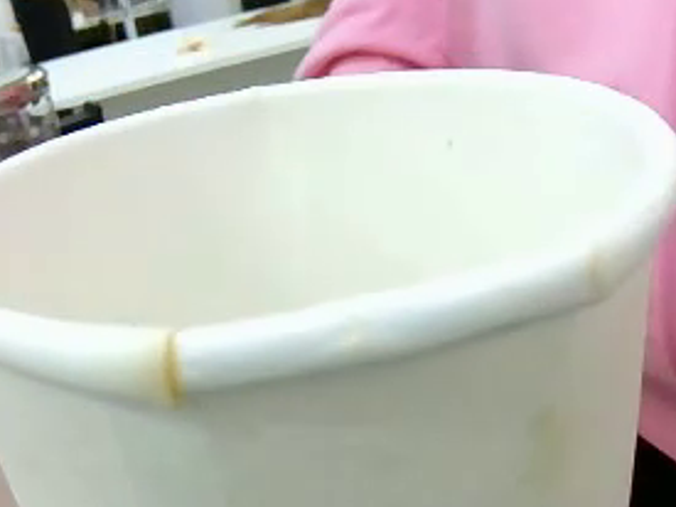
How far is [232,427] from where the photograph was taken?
0.216 ft

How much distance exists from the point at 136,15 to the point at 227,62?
369.7cm

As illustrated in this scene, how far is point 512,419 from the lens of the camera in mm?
70

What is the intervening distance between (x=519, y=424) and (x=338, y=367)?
0.018 metres

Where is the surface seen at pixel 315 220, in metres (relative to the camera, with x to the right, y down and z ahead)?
(-0.003, -0.005, 0.141)

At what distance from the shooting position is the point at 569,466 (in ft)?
0.250

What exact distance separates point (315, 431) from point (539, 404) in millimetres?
19

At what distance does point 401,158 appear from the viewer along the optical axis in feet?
0.446

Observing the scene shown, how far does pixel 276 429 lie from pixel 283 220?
0.078 meters

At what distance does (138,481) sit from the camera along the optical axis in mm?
70

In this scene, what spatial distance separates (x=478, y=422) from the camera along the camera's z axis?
0.069 meters

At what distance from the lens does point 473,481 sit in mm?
71

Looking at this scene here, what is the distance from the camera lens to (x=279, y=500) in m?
0.069

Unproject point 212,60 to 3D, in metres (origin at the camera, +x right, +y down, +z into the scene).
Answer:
(-0.221, -0.345, 1.556)

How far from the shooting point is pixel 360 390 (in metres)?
0.065

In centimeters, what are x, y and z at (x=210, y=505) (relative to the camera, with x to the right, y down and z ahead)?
(-1.0, 2.0, 7.0)
